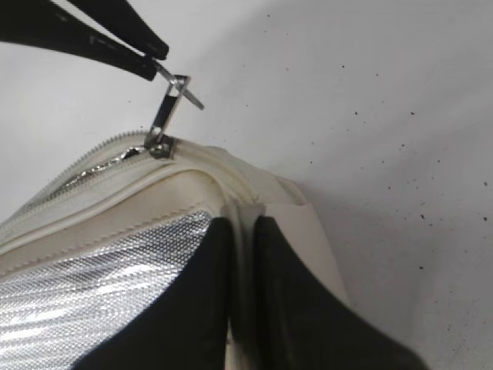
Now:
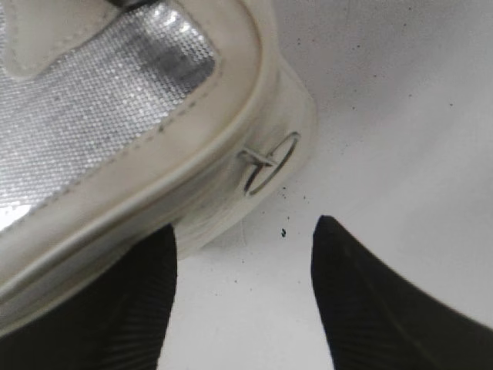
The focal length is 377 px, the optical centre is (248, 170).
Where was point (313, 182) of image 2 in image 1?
out of view
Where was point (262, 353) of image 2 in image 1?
out of view
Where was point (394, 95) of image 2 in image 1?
out of view
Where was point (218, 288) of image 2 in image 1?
out of view
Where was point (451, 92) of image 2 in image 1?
out of view
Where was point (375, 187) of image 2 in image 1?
out of view
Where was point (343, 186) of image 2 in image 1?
out of view
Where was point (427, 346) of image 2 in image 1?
on the gripper
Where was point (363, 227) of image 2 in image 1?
out of view
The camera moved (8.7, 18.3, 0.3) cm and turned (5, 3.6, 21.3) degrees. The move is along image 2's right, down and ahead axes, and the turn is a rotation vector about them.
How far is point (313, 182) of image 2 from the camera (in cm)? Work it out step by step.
In image 1: out of view, so can't triangulate
Depth: about 19.7 cm
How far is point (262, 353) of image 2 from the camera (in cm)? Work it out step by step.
In image 1: out of view, so can't triangulate
Depth: about 20.1 cm
